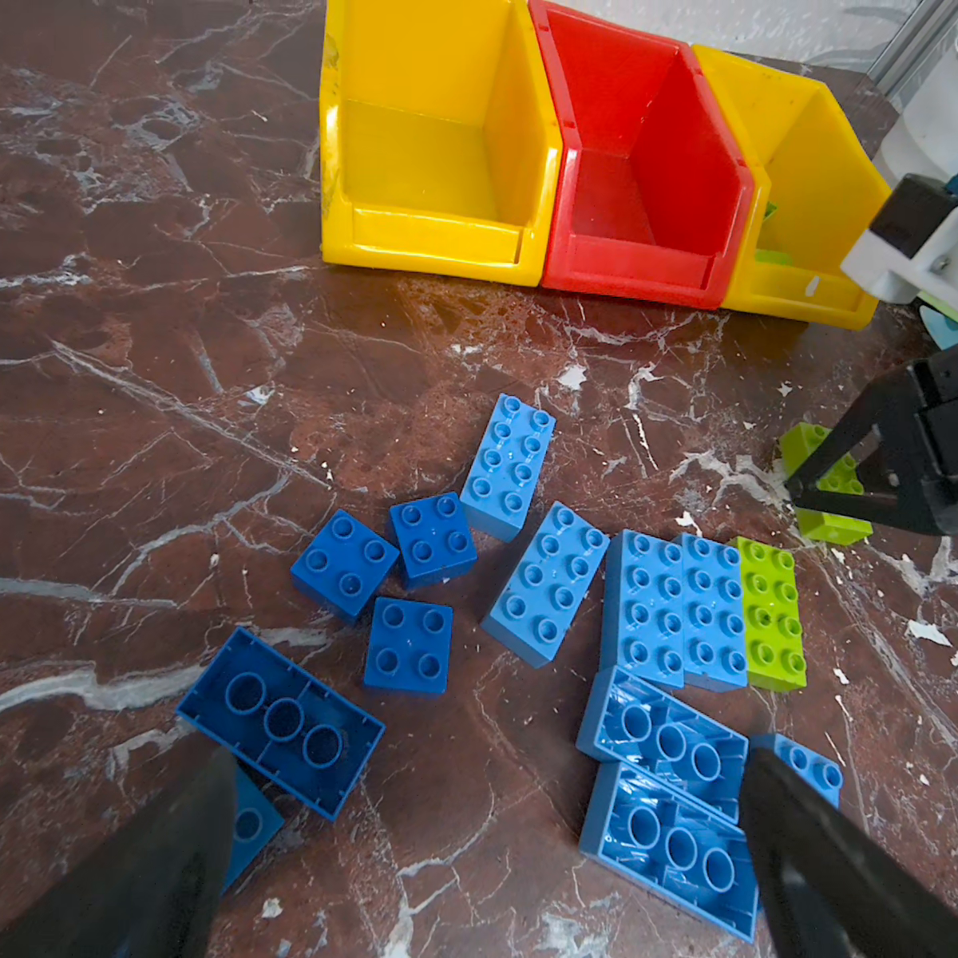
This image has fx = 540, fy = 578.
What horizontal direction, left or right, takes the yellow bin located at (443,144) to the blue brick located at (257,703) in this picture?
Left.

Seen in the photo, is the blue brick located at (257,703) positioned left or right of the small green brick located at (816,527)?
Left.

Along the camera's depth axis, is the blue brick located at (257,703) farther or closer than the small green brick located at (816,527)?
Closer.

Given the yellow bin located at (443,144), is the blue brick located at (257,703) down or up from it in the picture?
Down.

